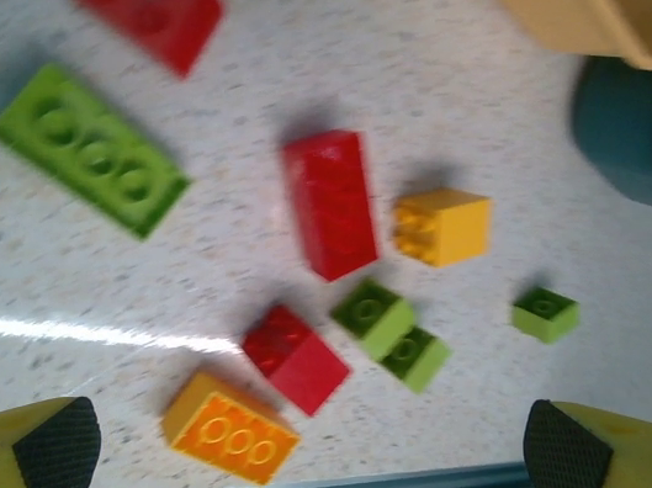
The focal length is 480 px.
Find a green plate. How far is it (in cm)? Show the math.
Pixel: (88, 152)
Opposite edges: (65, 185), (120, 117)
Apparent size = √((120 − 65)² + (185 − 117)²) = 87 px
Physical size ≈ 3.1 cm
Distance from the camera = focal length × physical size ÷ apparent size = 480 × 3.1 ÷ 87 = 17.1 cm
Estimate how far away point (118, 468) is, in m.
0.224
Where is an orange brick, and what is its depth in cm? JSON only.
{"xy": [232, 428], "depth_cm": 22.3}
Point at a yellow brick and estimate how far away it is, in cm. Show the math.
Pixel: (440, 226)
Opposite edges: (393, 228), (489, 228)
Apparent size = 489 − 393 = 96 px
Physical size ≈ 5.1 cm
Distance from the camera = focal length × physical size ÷ apparent size = 480 × 5.1 ÷ 96 = 25.5 cm
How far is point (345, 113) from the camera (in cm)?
23.0
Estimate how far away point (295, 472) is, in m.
0.283
